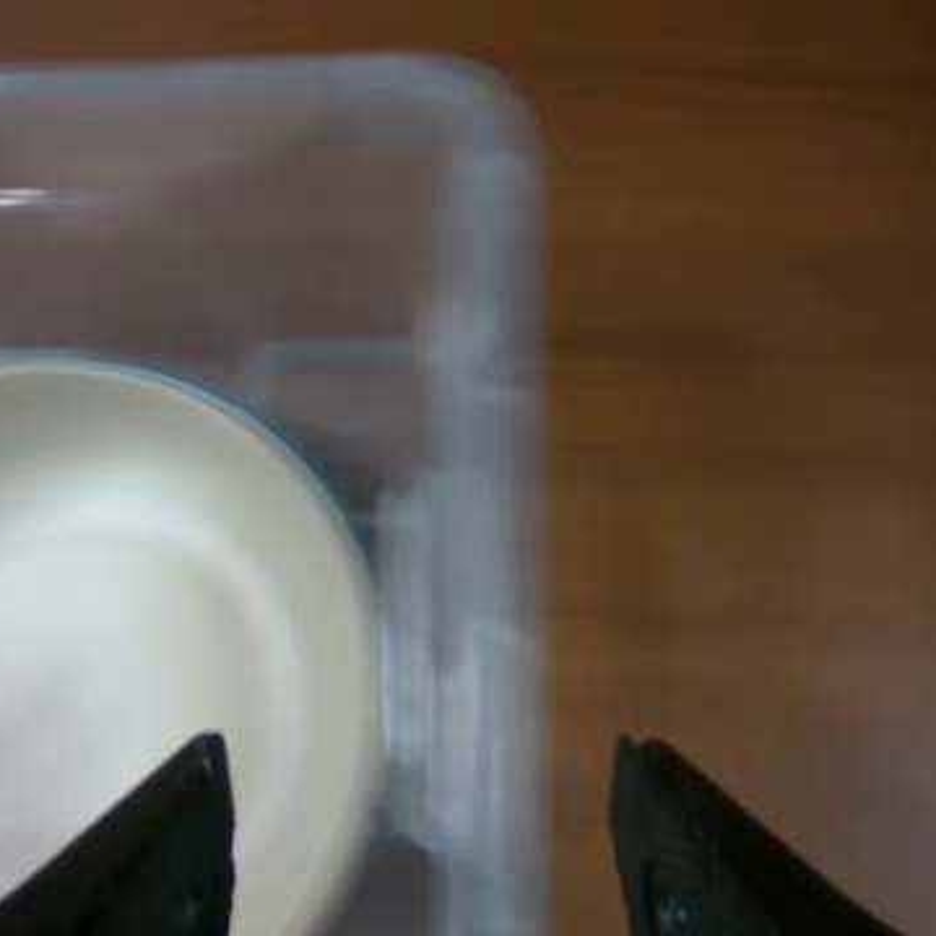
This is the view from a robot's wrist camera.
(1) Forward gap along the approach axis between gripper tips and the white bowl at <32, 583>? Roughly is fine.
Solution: Roughly 0.17 metres ahead of the tips.
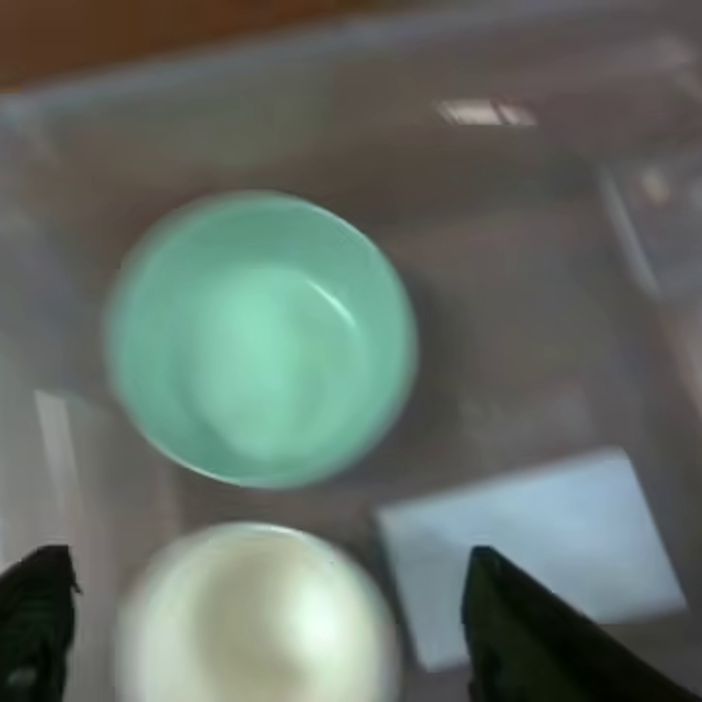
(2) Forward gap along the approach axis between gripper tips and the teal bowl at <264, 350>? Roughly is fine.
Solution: Roughly 0.20 metres ahead of the tips.
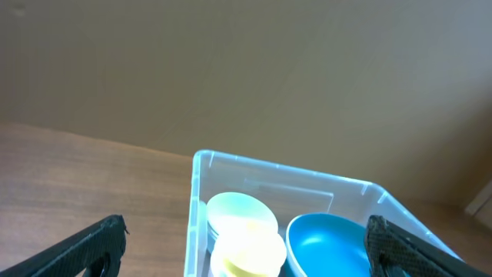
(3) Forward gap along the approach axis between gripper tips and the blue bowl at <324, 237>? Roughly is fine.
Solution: Roughly 0.26 metres ahead of the tips.
